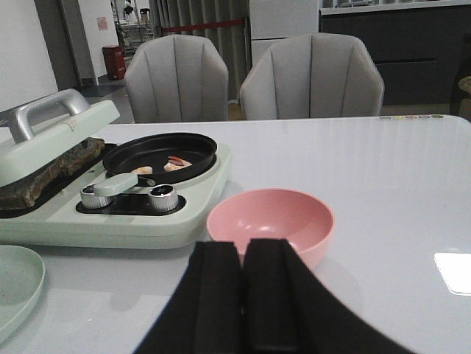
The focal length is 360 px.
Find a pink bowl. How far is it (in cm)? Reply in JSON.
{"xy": [272, 213], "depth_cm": 41.9}
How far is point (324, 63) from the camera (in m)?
1.27
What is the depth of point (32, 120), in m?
0.45
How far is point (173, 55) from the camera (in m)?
1.77
